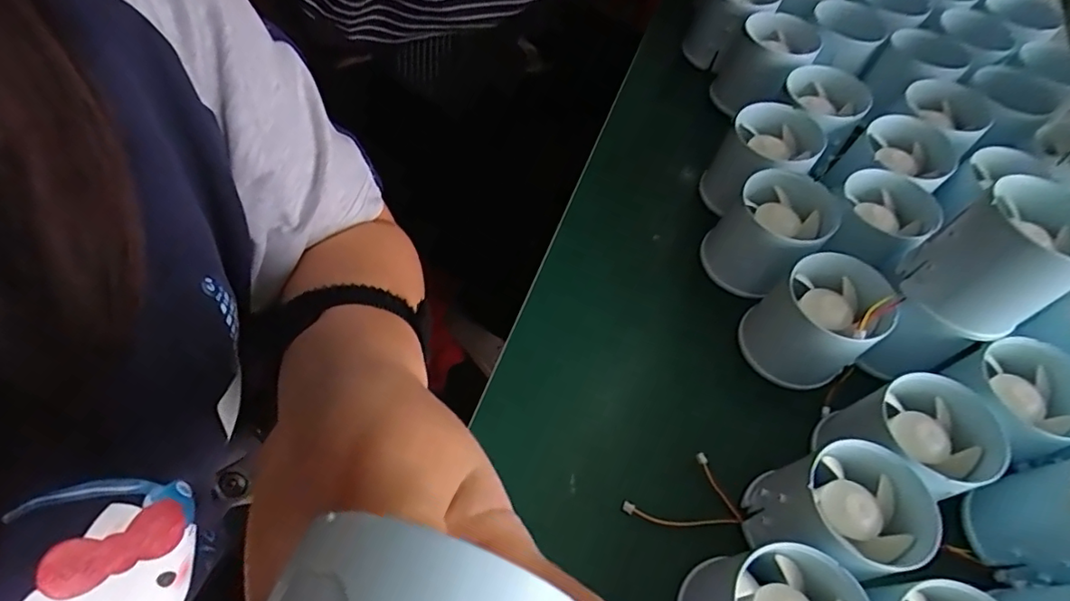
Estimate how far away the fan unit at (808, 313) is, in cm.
29.6
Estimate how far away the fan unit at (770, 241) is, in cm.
32.8
